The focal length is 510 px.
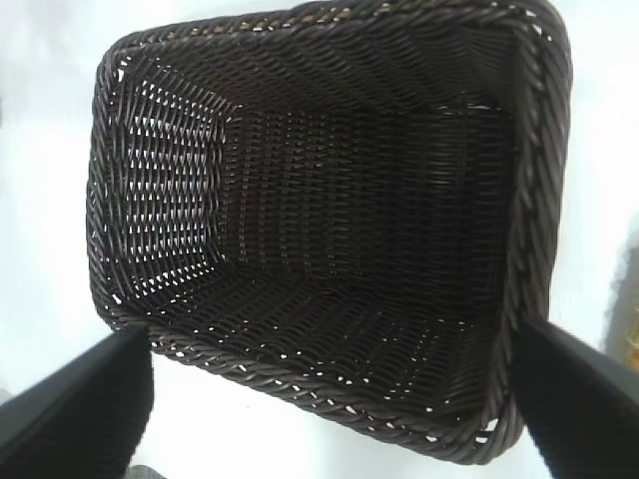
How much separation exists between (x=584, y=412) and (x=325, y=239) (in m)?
0.263

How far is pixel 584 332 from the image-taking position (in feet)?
0.911

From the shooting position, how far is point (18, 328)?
1.708 feet

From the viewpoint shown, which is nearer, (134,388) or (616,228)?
(134,388)

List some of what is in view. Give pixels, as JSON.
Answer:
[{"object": "basket", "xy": [329, 400]}]

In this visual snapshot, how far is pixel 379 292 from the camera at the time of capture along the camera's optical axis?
1.075 ft

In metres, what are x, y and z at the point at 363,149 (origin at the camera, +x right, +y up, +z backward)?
(0.027, 0.053, -0.342)

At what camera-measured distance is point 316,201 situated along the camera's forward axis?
35.6 cm

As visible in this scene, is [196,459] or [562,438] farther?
[196,459]

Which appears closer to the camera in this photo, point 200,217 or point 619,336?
point 619,336

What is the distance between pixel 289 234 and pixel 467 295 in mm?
132

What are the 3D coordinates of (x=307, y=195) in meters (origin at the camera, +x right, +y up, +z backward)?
(-0.011, 0.024, -0.361)

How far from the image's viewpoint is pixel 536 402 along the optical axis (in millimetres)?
110

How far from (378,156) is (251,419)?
0.212 metres

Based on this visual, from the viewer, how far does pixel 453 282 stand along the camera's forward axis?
30.5 centimetres

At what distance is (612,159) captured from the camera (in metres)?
0.280

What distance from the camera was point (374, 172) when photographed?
0.337 meters

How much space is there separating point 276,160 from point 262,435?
200 millimetres
